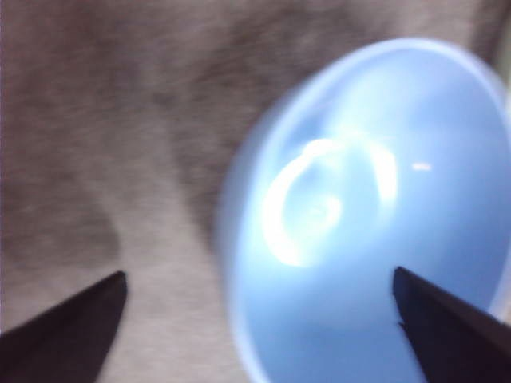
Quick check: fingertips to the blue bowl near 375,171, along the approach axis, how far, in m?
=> Roughly 0.06 m
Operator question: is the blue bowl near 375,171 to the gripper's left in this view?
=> No
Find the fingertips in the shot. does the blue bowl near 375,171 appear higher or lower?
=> Higher
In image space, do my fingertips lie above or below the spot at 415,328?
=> Above
